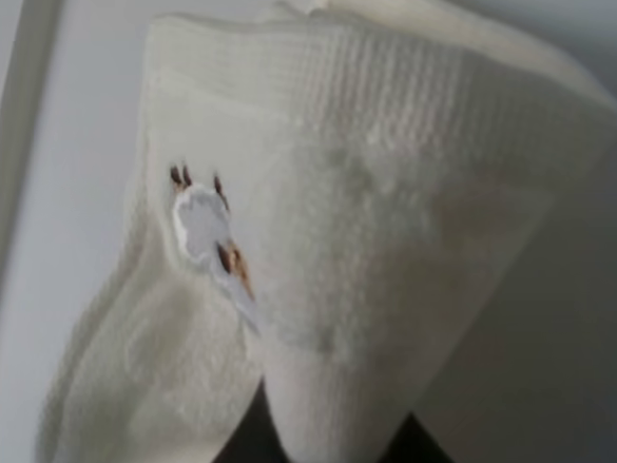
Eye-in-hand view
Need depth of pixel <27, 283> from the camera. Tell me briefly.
The image puts pixel <27, 283> at a depth of 25.2 cm.
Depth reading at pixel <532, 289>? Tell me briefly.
In camera coordinates, pixel <532, 289> has a depth of 14.2 cm.
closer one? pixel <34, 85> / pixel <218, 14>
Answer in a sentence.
Weighing pixel <34, 85> against pixel <218, 14> for camera distance, the nearer is pixel <218, 14>.
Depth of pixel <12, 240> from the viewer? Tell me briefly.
In camera coordinates, pixel <12, 240> has a depth of 26.0 cm.
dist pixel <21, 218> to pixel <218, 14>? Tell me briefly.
The straight-line distance between pixel <21, 218> and pixel <218, 14> is 12.1 cm.
